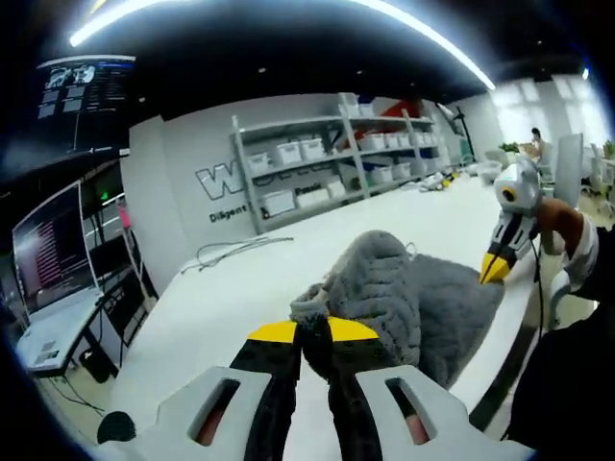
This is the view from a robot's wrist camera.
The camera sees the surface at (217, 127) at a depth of 2.49m.
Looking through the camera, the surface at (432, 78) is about 2.83m away.
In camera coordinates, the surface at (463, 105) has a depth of 3.65m.
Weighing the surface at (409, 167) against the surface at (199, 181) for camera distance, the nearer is the surface at (199, 181).
